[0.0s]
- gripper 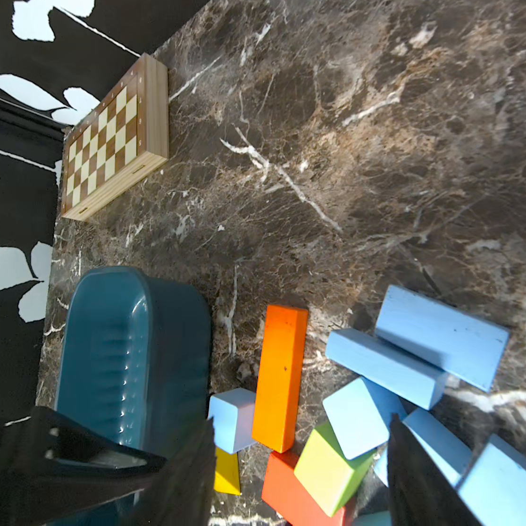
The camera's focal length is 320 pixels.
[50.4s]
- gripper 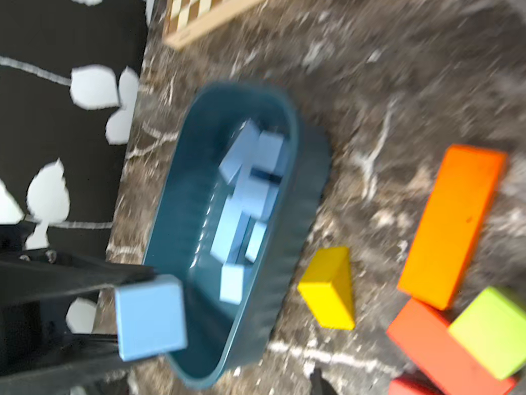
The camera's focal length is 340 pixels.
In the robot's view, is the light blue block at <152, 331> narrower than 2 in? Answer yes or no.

Yes

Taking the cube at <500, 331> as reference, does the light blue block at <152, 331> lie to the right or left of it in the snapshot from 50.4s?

Left

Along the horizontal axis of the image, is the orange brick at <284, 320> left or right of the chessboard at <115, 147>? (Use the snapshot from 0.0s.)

Right

